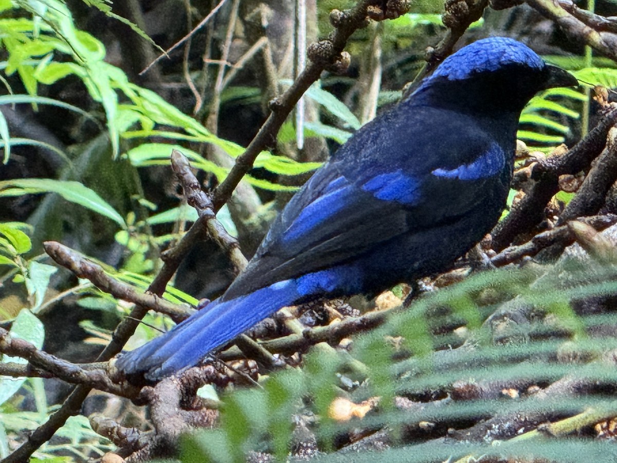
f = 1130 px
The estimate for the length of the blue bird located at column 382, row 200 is 24.9 centimeters.
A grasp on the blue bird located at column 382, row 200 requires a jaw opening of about 7.4 centimeters.
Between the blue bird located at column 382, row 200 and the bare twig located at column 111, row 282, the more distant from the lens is the blue bird.
